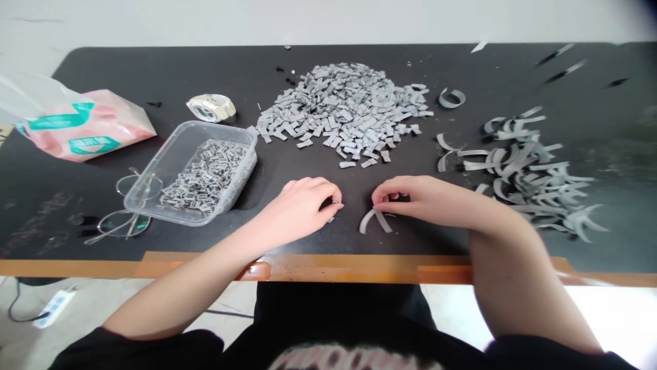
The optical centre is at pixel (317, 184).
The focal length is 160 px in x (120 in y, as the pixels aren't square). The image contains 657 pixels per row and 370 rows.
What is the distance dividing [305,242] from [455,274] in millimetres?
214

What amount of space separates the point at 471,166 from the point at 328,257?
288 millimetres

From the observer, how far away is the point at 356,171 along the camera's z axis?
0.864 feet

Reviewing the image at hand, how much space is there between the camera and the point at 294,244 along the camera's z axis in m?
0.23

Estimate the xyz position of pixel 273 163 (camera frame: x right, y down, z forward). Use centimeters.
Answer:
(-7.4, -4.7, 26.9)

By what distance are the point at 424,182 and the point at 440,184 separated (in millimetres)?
15

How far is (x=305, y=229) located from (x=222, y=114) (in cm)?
28.5

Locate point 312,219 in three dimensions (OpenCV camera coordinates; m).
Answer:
(-0.005, 0.050, 0.177)

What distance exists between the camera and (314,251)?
0.767 feet

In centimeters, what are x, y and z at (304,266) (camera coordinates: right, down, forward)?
(-1.7, 15.0, 22.3)

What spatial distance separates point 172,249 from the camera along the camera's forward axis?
9.44 inches

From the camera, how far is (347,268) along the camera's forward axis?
0.724 feet

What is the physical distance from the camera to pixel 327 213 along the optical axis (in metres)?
0.20

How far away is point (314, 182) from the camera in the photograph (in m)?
0.21

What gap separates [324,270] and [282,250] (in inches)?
2.65

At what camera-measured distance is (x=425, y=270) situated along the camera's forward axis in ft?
0.72

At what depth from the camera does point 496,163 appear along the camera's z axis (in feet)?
0.86
